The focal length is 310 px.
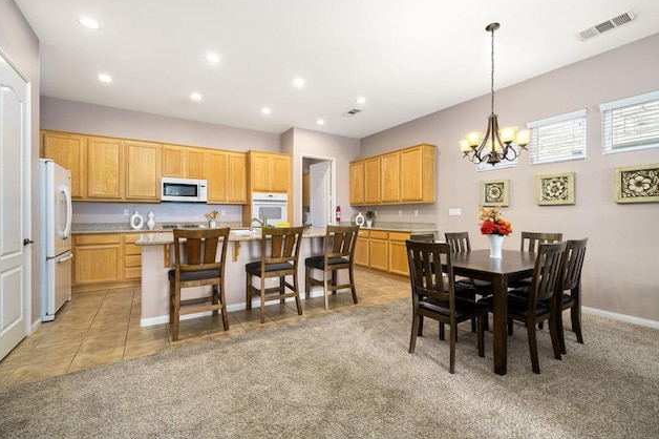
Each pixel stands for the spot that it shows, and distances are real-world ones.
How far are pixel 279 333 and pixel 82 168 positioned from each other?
4.25 metres

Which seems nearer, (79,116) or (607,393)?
(607,393)

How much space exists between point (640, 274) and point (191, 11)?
516 cm

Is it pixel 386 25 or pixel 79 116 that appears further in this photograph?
pixel 79 116

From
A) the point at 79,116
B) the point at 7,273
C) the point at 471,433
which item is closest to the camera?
the point at 471,433

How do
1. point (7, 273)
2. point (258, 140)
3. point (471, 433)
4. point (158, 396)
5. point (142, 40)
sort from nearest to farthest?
1. point (471, 433)
2. point (158, 396)
3. point (7, 273)
4. point (142, 40)
5. point (258, 140)

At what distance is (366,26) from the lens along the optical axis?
297 cm

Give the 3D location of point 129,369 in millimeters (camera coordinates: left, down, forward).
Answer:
(1475, 1103, 2273)

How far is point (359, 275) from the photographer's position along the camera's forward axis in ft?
18.8

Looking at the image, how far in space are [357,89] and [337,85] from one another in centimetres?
33

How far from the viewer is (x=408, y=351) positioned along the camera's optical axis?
2.57m

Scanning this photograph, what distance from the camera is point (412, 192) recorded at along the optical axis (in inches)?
214

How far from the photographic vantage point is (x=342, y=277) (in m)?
4.36

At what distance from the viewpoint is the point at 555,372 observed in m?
2.21

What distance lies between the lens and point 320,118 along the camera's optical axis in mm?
5717

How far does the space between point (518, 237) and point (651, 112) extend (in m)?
1.87

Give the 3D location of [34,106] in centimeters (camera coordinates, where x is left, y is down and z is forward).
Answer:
(281, -108, 293)

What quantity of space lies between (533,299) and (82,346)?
371 cm

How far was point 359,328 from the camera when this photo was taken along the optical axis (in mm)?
3086

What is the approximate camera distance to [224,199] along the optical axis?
5.92 meters

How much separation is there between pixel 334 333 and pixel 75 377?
199cm

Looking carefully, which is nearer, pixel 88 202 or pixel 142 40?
pixel 142 40

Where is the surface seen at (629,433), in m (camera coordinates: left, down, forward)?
(-1.57, 1.12, 1.60)
